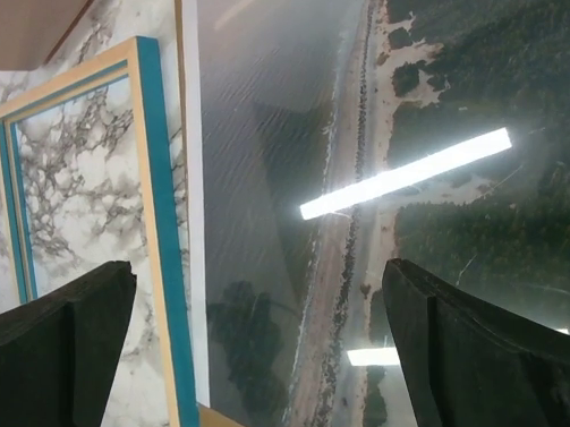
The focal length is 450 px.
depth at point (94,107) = 42.2cm.
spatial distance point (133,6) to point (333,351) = 31.4cm.
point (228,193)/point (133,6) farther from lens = Point (133,6).
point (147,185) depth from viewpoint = 35.0cm.
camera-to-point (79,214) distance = 46.7cm.
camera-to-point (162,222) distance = 35.2cm.
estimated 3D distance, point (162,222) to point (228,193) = 7.4cm.
